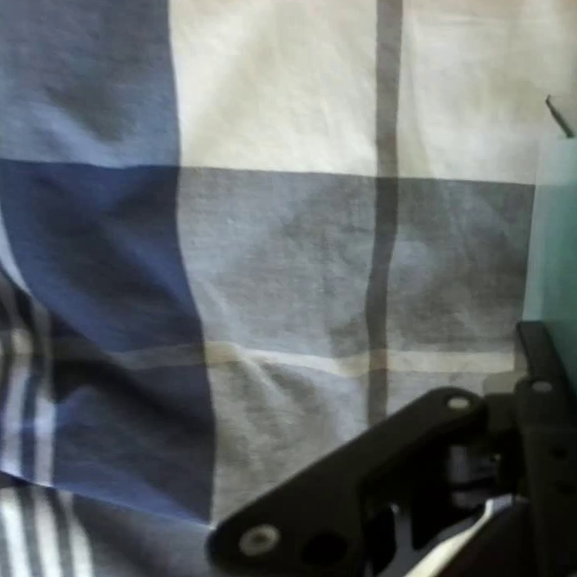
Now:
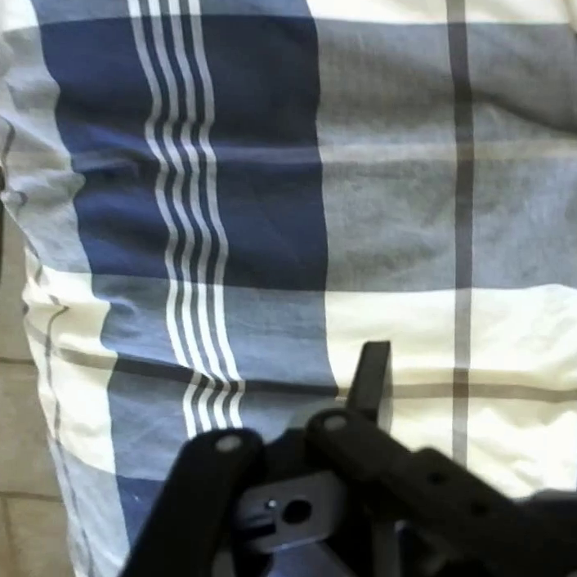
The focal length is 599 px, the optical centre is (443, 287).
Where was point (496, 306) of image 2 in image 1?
out of view
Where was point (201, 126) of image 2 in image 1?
out of view
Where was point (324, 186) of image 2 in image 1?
out of view
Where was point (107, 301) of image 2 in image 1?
out of view
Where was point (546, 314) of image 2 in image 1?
out of view
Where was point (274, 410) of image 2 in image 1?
out of view
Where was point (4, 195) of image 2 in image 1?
out of view
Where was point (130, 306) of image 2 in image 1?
out of view
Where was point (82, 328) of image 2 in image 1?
out of view
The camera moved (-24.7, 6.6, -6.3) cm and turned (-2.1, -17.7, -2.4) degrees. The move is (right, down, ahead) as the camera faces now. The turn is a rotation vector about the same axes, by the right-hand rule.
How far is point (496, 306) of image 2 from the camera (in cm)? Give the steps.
Same point in image 1: out of view, so can't triangulate
Depth by eye ~ 34.3 cm
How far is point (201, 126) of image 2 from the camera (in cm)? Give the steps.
Same point in image 1: out of view, so can't triangulate
Depth by eye ~ 33.0 cm
